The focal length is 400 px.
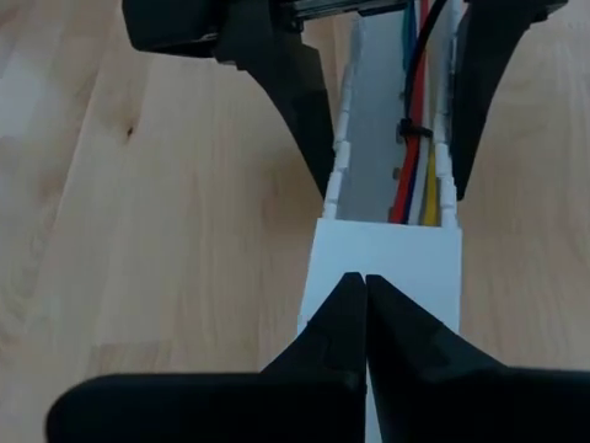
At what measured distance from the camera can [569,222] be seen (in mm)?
175

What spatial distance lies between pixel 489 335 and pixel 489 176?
0.254 feet

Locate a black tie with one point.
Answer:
(414, 128)

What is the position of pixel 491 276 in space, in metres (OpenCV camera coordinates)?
(0.088, 0.025, 0.173)

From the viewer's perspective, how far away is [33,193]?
0.835 ft

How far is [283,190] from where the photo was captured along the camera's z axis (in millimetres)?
214

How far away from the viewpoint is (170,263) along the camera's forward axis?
0.21 meters

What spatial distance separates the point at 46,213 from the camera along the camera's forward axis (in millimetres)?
245

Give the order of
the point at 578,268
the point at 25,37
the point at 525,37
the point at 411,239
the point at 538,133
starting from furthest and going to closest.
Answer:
the point at 25,37 > the point at 525,37 > the point at 538,133 > the point at 578,268 > the point at 411,239

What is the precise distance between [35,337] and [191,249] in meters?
0.09

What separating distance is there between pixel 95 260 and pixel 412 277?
7.03 inches

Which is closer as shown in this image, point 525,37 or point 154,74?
point 525,37

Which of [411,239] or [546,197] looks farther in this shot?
[546,197]

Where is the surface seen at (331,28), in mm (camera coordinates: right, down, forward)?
(24, -123, 255)

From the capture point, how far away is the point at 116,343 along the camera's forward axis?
0.653 feet

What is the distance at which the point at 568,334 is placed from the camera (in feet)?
0.51

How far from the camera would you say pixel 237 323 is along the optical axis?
190 millimetres

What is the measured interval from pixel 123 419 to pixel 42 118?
1.008 feet
